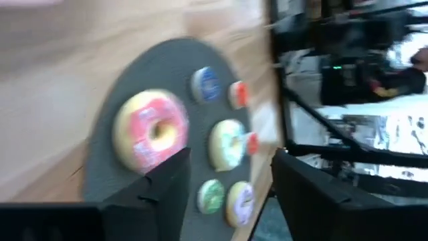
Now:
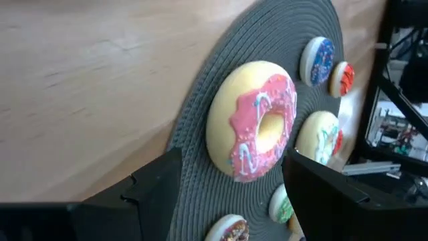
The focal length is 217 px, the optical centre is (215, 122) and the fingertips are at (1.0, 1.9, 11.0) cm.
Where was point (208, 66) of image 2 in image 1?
[108, 99]
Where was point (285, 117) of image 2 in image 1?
[175, 125]
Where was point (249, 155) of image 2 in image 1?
[145, 151]
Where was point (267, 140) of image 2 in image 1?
[164, 142]
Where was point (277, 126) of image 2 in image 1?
[170, 131]
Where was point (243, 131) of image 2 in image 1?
[135, 135]
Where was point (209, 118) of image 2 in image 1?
[113, 133]
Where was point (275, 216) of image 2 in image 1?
[204, 207]
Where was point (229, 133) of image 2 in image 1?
[126, 139]
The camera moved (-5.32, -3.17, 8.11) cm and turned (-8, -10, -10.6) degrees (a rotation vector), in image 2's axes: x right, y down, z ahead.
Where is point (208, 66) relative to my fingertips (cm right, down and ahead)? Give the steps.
Same point in image 1: (108, 99)
Lens distortion: small
Without the rotation = (108, 99) rotated by (8, 10, 10.6) degrees = (158, 55)
Shift in x = 158 - 208 = -50 px
Pixels from centre = 158 - 215 = -57 px
Depth = (focal length * move right - pixels from centre * move ahead) / shift = (217 * (-5.32) - (-57) * 8.11) / (-50) = (-1154.44 - (-462.27)) / (-50) = -692.17 / (-50) = 13.8 cm
Right of the camera = (x - centre x) * depth / focal length = (208 - 215) * 13.8 / 217 = -0.4 cm
Down from the camera = (y - centre y) * depth / focal length = (66 - 122) * 13.8 / 217 = -3.6 cm
From the fingertips = (right, down, depth) - fingertips = (-0.4, -3.6, 13.8) - (1.0, 1.9, 11.0) = (-1.4, -5.5, 2.8) cm
If I closed now, would that point be between the fingertips? no
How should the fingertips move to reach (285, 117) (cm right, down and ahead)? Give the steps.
Same point in image 1: (175, 125)
Lens distortion: small
Without the rotation = (175, 125) rotated by (8, 10, 10.6) degrees = (216, 91)
Shift in x = 216 - 285 = -69 px
Pixels from centre = 216 - 215 = 1 px
Depth = (focal length * move right - pixels from centre * move ahead) / shift = (217 * (-5.32) - 1 * 8.11) / (-69) = (-1154.44 - 8.11) / (-69) = -1162.55 / (-69) = 16.8 cm
Right of the camera = (x - centre x) * depth / focal length = (285 - 215) * 16.8 / 217 = 5.4 cm
Down from the camera = (y - centre y) * depth / focal length = (117 - 122) * 16.8 / 217 = -0.4 cm
From the fingertips = (right, down, depth) - fingertips = (5.4, -0.4, 16.8) - (1.0, 1.9, 11.0) = (4.4, -2.3, 5.8) cm
If I closed now, would that point be between the fingertips? no
